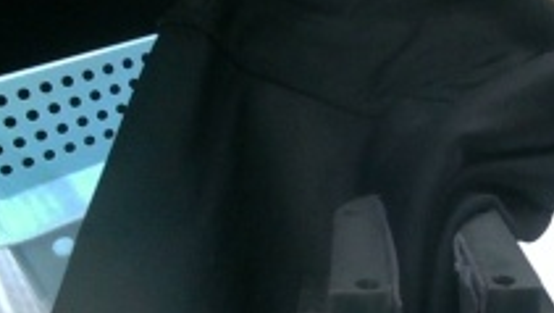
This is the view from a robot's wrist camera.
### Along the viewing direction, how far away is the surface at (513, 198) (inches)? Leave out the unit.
4.1

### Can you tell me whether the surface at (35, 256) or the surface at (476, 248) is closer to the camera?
surface at (476, 248)

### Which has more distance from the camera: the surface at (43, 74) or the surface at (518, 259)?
surface at (43, 74)

